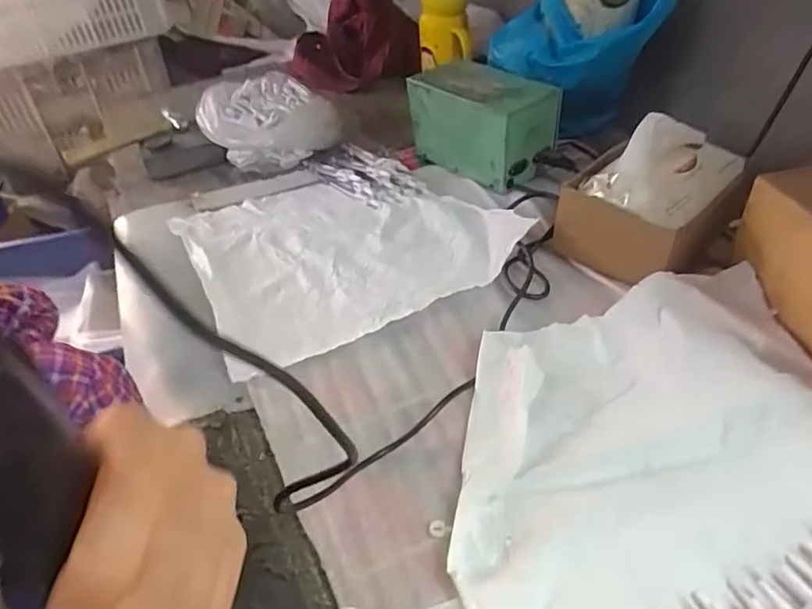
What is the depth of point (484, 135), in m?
0.657
